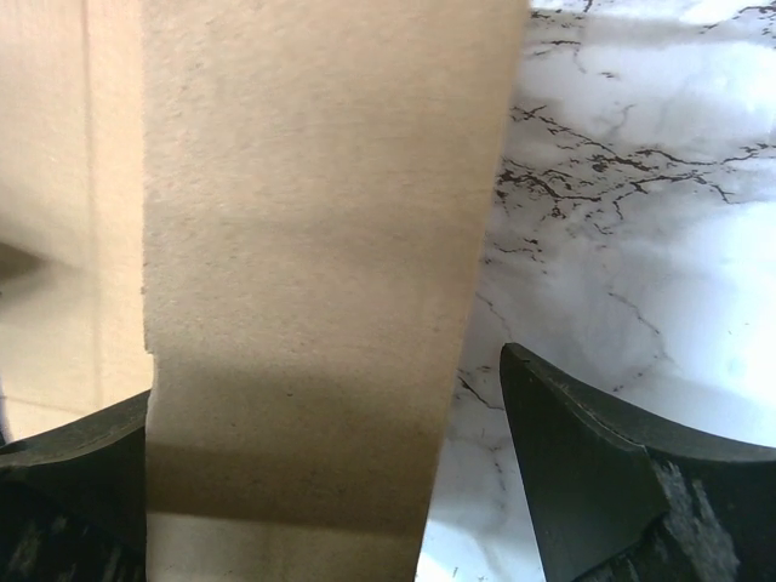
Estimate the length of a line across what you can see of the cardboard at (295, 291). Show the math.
True span ≈ 4.8 cm
Edge pixels: (146, 291), (473, 291)
Apparent span = 473 - 146 = 327 px
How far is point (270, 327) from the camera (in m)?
0.070
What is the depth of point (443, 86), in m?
0.061
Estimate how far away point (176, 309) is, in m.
0.069
